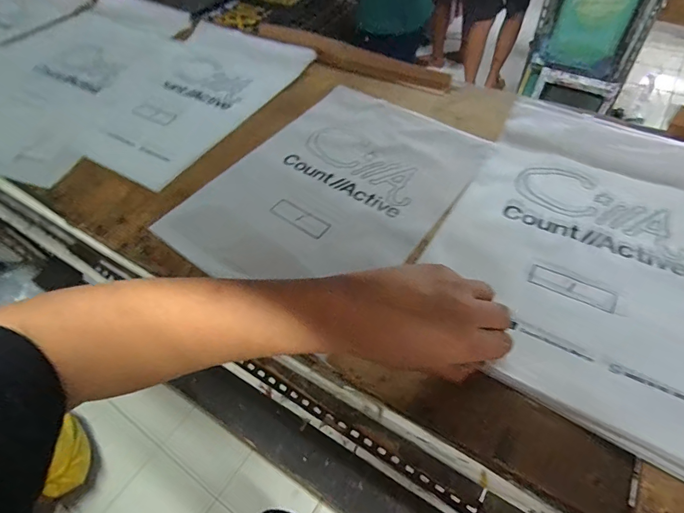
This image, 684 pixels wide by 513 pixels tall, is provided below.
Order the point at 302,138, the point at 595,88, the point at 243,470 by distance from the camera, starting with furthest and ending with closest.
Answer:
the point at 595,88 → the point at 243,470 → the point at 302,138

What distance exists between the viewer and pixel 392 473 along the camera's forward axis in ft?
1.927

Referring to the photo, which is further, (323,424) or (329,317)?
(323,424)

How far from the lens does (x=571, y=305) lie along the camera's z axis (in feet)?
1.144

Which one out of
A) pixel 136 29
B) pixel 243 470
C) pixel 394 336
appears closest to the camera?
pixel 394 336

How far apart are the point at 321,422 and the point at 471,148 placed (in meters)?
0.479

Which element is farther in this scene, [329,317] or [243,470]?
[243,470]

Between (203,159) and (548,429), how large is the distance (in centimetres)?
49.4

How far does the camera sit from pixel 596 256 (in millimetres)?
374

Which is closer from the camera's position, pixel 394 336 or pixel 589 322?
pixel 394 336

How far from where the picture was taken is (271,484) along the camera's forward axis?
137.4cm

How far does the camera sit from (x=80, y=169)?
0.527 m

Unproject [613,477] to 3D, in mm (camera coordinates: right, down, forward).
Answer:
(196, 159, 267)

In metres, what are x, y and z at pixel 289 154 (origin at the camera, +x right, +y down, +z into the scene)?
(-0.068, -0.135, 0.519)

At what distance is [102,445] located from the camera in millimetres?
1490

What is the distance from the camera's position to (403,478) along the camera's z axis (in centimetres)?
58.1

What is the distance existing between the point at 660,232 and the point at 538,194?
12.6 centimetres

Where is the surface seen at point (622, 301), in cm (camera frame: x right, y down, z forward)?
(26.0, 4.2, 34.2)

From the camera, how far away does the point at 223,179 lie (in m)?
0.497

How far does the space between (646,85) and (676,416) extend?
8.520 ft

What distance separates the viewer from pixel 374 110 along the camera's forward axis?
55.1 cm

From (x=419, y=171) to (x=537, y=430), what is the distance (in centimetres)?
31.0

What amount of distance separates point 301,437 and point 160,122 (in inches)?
30.68
